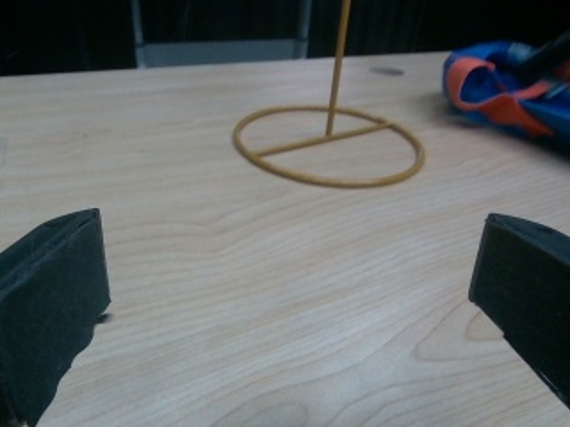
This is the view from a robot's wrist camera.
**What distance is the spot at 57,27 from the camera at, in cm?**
139.4

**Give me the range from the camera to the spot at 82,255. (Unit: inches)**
2.9

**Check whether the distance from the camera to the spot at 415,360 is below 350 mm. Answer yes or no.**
yes

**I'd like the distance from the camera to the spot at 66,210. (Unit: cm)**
22.3

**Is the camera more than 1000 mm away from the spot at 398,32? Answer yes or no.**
yes

